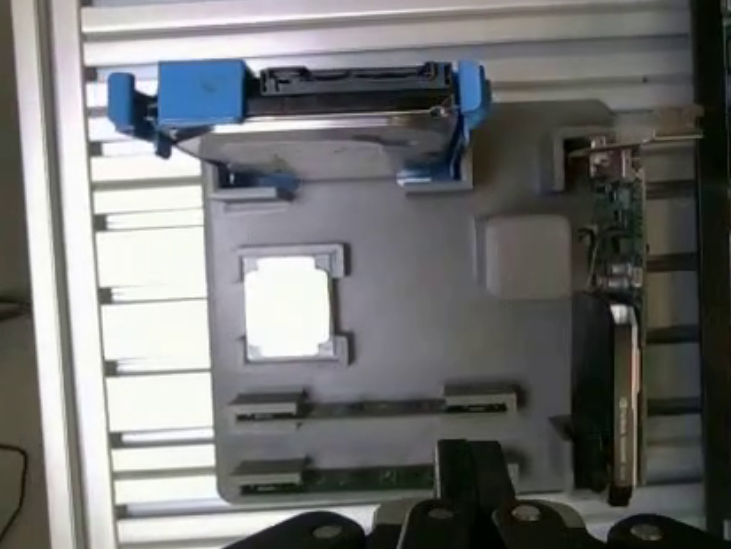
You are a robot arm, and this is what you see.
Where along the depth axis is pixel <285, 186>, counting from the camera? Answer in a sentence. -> Judging by eye, pixel <285, 186> is 36 cm from the camera.
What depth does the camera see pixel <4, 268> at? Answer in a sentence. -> Judging by eye, pixel <4, 268> is 126 cm from the camera.
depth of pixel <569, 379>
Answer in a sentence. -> The scene depth at pixel <569, 379> is 36 cm.
